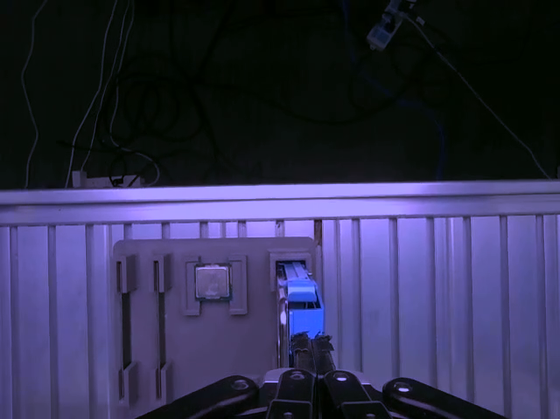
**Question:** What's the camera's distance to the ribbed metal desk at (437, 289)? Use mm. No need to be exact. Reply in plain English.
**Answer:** The ribbed metal desk at (437, 289) is at a depth of 365mm.

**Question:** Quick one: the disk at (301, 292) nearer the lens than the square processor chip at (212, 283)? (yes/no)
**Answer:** Yes

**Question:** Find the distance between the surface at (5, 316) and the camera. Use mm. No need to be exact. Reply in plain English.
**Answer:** The range from the camera to the surface at (5, 316) is 356mm.

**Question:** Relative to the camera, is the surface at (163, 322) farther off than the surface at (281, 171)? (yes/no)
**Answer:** No

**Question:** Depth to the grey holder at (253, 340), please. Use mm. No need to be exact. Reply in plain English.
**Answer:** The depth of the grey holder at (253, 340) is 353mm.

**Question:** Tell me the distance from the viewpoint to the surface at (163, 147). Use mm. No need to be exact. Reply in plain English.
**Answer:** The distance from the camera to the surface at (163, 147) is 1188mm.

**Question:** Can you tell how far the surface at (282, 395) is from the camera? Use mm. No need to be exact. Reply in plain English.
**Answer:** From the viewpoint of this photo, the surface at (282, 395) is 99mm away.

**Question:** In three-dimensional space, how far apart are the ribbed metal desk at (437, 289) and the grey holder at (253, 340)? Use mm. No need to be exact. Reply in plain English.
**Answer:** The 3D distance between the ribbed metal desk at (437, 289) and the grey holder at (253, 340) comes to 200mm.

